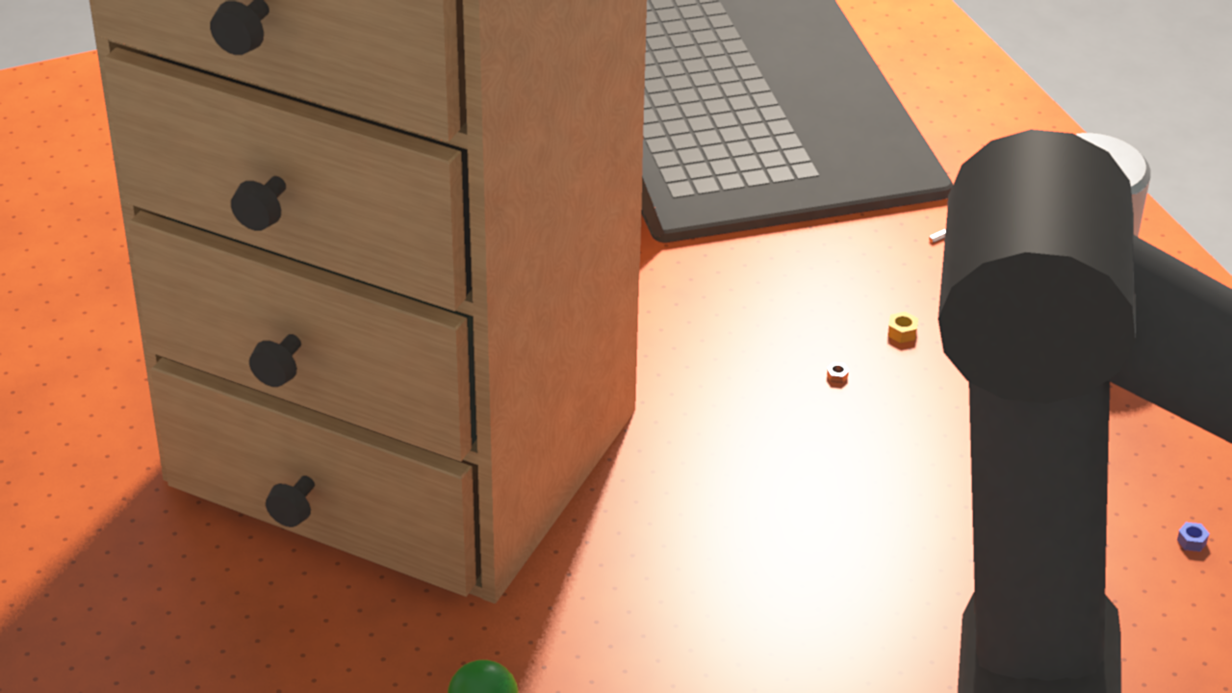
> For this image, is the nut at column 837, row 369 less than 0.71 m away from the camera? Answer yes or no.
No
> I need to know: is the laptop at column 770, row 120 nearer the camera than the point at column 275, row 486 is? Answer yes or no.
No
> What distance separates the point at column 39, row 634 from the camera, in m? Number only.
1.35
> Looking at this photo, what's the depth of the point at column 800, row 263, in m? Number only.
1.63
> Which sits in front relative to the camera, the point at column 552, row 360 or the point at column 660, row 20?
point at column 552, row 360
